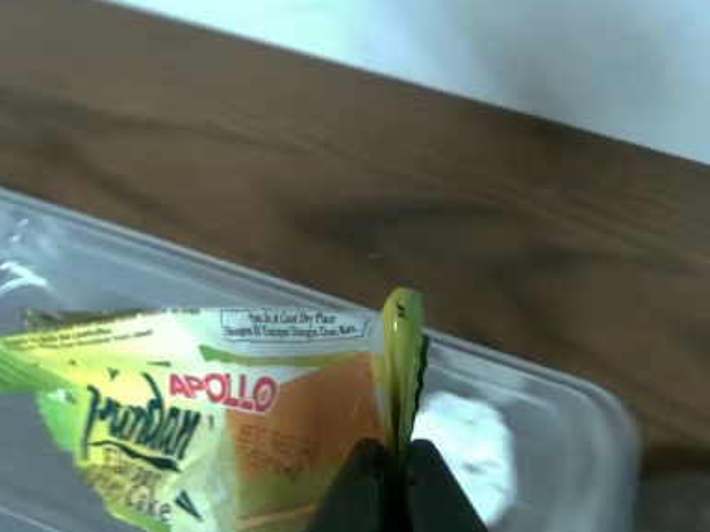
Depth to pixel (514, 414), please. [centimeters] Roughly 29.9 centimeters.
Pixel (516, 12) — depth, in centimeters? Roughly 28.1 centimeters.
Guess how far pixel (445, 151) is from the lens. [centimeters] Roughly 35.5 centimeters.
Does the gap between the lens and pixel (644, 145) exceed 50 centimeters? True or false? False.
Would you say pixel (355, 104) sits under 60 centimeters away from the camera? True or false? True.
